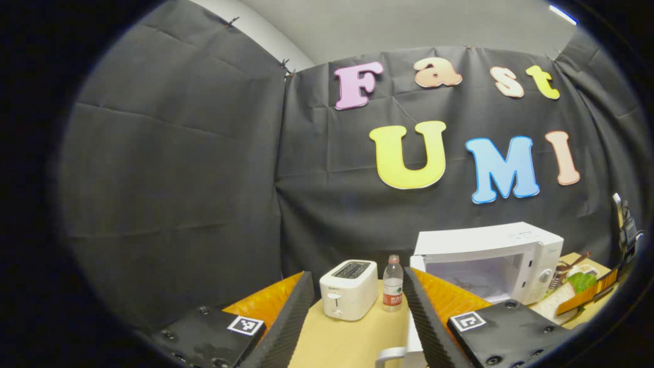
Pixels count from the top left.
From the look of it, the surface at <276, 210> is 98.0 centimeters from the camera.
Straight-line distance, the surface at <382, 145> to the surface at <510, 129>: 65.4 centimeters.
The distance between the lens and the surface at <510, 129> is 60.0 centimeters.
Along the camera's viewing axis, the surface at <509, 202> is 59.4 centimeters out.
The 3D distance between the surface at <297, 90> and the surface at <276, 210> comes to 82.5 centimeters.
In this image, the depth of the surface at <331, 32> is roughly 179.4 centimeters.
The range from the camera to the surface at <297, 90> is 111.7 centimeters.
